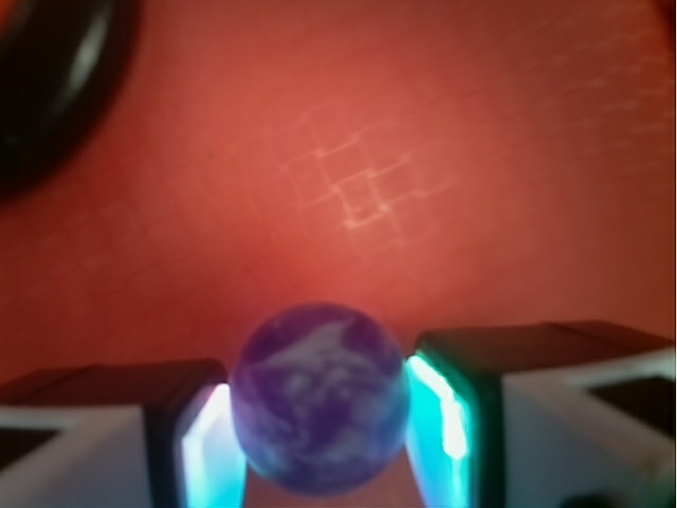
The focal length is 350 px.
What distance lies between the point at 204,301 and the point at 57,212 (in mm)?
35

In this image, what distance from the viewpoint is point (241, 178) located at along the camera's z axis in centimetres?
7.0

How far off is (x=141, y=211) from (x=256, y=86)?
1.35 inches

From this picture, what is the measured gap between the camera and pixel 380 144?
0.237 feet

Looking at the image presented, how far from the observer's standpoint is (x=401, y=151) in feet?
0.239

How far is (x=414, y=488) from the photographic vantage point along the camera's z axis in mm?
77

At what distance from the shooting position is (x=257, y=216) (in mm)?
71

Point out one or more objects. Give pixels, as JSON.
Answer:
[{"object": "purple ball", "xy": [318, 411]}]

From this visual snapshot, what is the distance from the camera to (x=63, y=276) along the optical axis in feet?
0.224

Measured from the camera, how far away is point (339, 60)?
70mm

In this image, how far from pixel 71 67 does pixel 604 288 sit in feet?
0.415

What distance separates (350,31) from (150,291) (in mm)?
67

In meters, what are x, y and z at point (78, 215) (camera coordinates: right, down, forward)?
(-0.049, -0.009, 0.068)

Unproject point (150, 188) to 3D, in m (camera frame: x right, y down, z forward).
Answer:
(-0.034, -0.014, 0.069)

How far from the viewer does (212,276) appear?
2.80 inches
